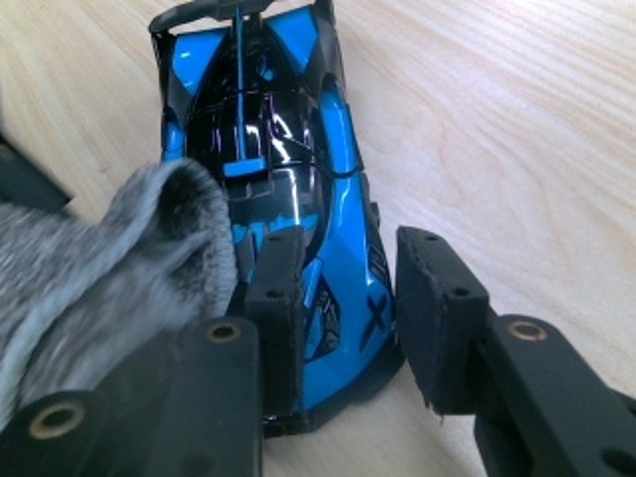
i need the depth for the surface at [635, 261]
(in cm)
12.1 cm

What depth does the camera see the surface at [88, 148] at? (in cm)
18.2 cm

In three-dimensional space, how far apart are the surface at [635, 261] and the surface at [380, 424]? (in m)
0.085 m

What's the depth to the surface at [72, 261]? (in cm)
9.2 cm

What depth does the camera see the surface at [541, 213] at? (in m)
0.133 m

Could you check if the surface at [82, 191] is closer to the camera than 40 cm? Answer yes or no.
Yes

